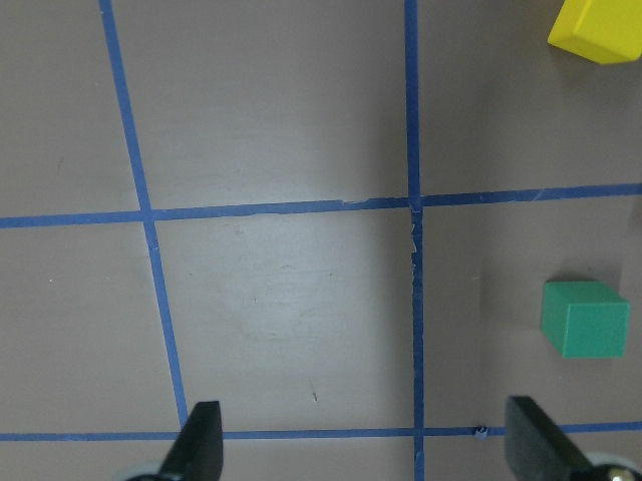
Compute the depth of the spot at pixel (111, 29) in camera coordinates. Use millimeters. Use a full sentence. Relative to the camera, the spot at pixel (111, 29) sits at a depth of 374 millimeters.
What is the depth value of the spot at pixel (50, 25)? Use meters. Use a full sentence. The camera sees the spot at pixel (50, 25) at a depth of 0.376 meters.
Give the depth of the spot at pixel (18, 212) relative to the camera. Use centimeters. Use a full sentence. The estimated depth of the spot at pixel (18, 212) from the camera is 42.5 centimeters.
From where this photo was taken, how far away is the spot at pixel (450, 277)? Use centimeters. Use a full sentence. Relative to the camera, the spot at pixel (450, 277) sits at a depth of 41.9 centimeters.
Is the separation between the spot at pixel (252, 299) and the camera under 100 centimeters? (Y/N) Y
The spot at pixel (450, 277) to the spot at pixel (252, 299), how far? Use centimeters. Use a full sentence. The estimated distance from the spot at pixel (252, 299) to the spot at pixel (450, 277) is 18.4 centimeters.
